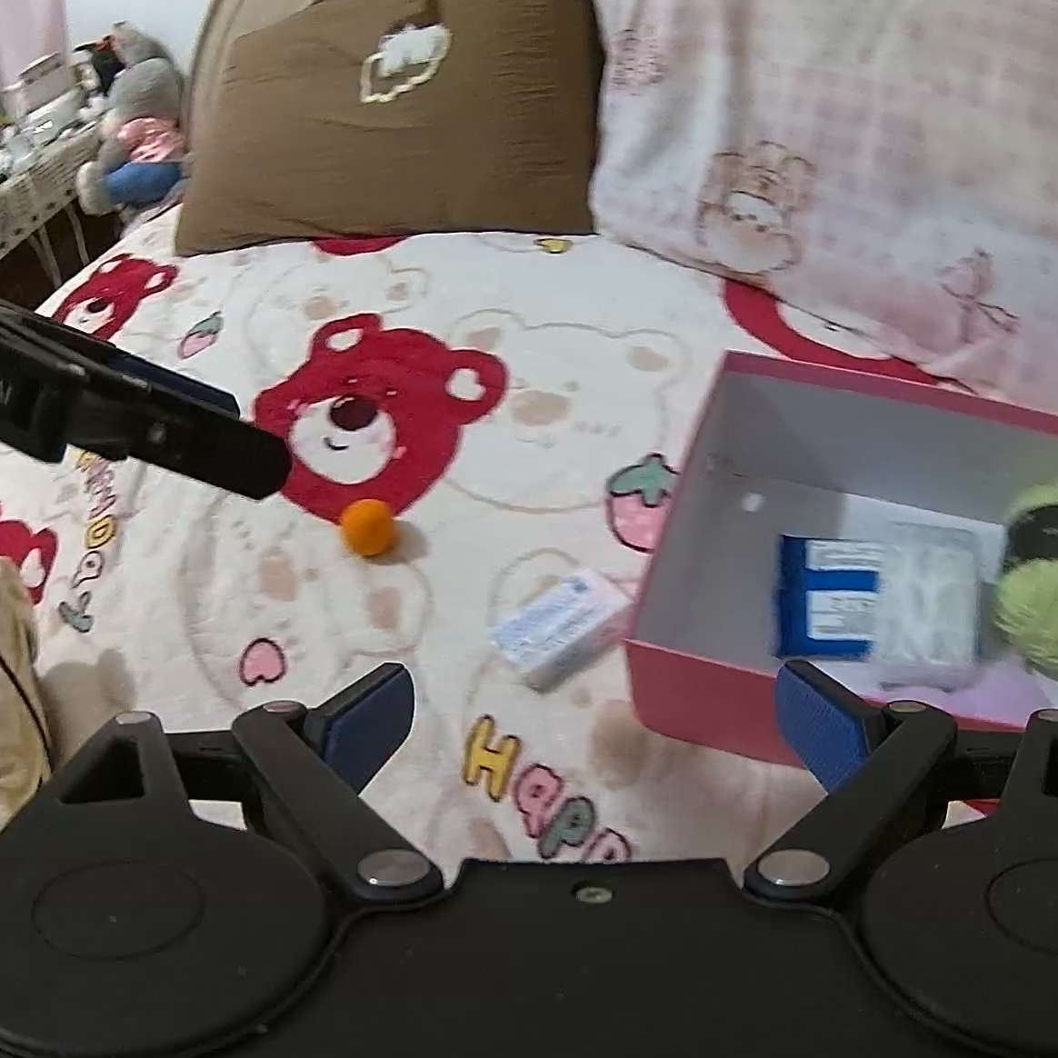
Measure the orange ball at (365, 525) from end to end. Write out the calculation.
Actual span ≈ 4.3 cm
Opposite edges: (354, 502), (382, 557)
Apparent span = √((382 − 354)² + (557 − 502)²) = 62 px
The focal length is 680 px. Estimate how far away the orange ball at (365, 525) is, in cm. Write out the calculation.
Distance = focal length × actual span / apparent span = 680 × 4.3 / 62 = 47.2 cm
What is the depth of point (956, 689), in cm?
32.2
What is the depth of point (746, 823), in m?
0.325
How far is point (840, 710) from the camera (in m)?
0.102
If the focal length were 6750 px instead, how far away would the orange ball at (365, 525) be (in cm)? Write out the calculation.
Distance = focal length × actual span / apparent span = 6750 × 4.3 / 62 = 468.1 cm
